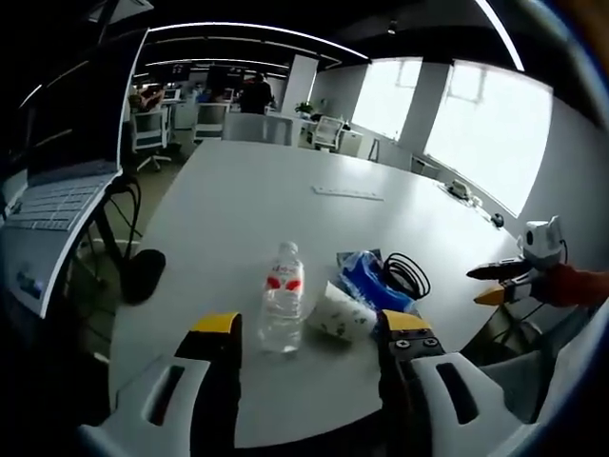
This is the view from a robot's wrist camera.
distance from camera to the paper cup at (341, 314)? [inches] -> 8.7
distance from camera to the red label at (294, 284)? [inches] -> 9.6
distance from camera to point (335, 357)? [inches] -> 8.8
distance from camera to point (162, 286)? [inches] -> 9.2
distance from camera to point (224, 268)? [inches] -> 11.9
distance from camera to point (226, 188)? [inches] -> 20.4
